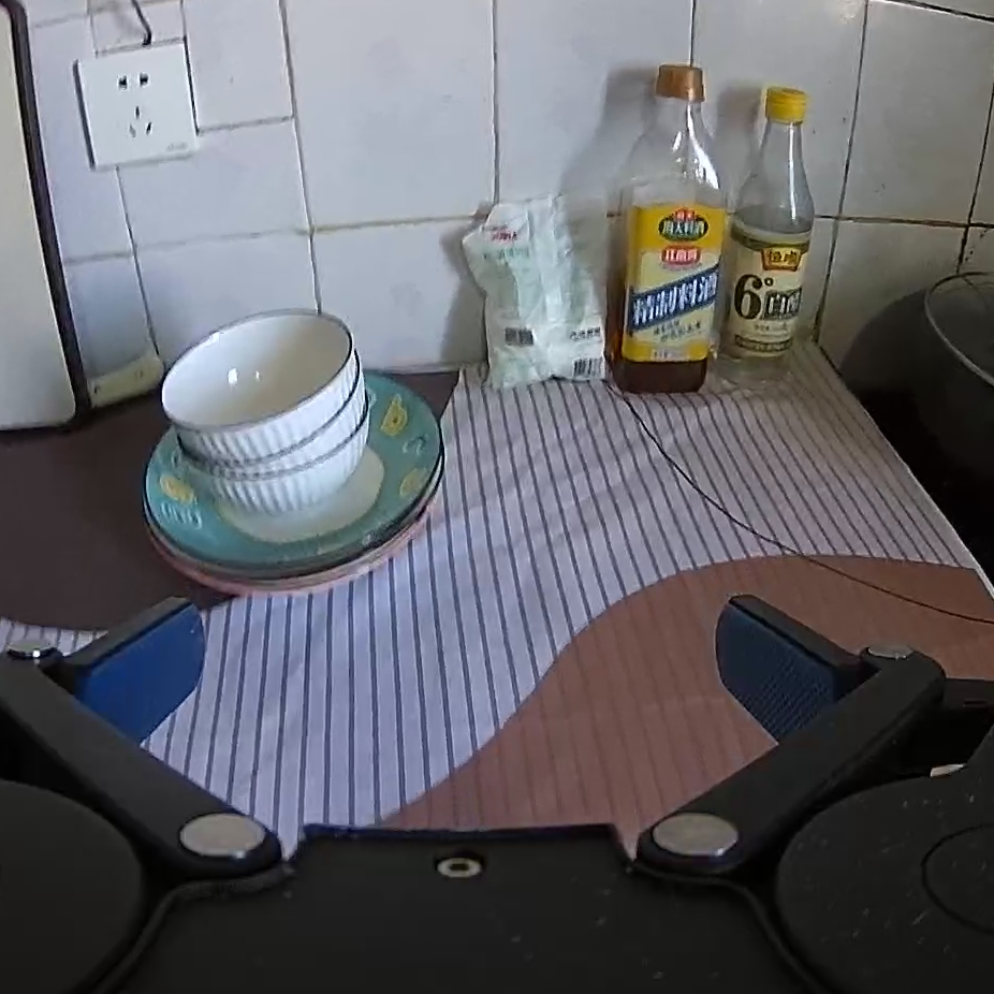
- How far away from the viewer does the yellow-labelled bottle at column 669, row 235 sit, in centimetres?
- ~57.2 centimetres
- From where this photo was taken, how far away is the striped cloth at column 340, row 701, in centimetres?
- ~44.2 centimetres
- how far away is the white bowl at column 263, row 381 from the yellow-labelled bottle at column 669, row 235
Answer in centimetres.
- ~30.9 centimetres
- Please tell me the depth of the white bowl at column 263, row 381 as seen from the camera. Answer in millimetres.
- ~494 millimetres
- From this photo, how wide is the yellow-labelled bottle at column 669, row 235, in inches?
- ~3.2 inches
